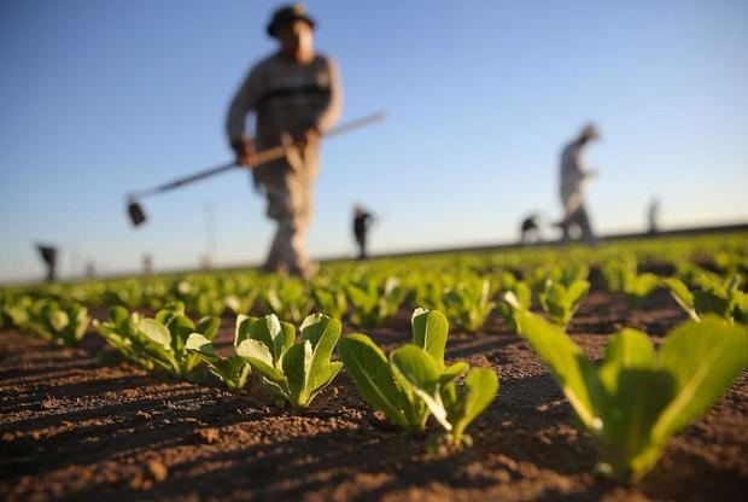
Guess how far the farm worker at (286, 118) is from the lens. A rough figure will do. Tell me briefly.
Around 10 feet.
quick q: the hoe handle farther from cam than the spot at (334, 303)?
yep
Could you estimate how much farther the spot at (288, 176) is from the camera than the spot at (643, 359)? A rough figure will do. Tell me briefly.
7 feet.
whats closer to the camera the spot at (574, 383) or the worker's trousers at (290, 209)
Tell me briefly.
The spot at (574, 383) is in front.
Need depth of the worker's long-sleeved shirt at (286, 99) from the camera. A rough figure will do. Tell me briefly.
Somewhere near 10 feet.
